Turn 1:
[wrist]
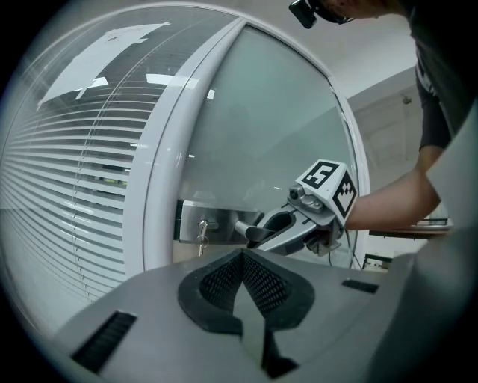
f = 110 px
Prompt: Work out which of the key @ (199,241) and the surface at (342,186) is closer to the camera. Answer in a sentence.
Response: The surface at (342,186) is the nearer one.

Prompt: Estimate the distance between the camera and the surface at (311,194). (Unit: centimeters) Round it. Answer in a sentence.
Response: I'd say 16 cm.

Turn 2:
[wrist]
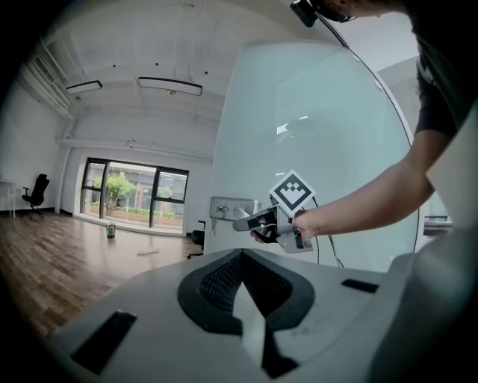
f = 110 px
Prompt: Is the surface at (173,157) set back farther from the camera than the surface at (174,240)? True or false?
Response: true

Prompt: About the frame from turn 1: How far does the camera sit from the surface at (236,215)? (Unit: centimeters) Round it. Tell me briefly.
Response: Estimated at 20 cm.

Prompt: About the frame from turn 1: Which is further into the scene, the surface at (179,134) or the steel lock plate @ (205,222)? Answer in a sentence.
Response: I'd go with the steel lock plate @ (205,222).

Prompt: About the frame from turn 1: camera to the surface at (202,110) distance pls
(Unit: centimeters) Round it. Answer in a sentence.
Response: It's roughly 22 cm from the lens.

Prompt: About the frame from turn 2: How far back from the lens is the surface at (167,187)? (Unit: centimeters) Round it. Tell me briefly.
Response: Somewhere near 288 cm.

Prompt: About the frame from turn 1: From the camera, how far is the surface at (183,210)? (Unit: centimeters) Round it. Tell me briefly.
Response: 17 cm.

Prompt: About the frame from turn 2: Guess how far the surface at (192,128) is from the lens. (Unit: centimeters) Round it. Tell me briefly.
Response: Somewhere near 278 cm.

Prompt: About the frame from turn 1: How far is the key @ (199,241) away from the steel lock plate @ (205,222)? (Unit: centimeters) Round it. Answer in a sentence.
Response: It comes to 3 cm.

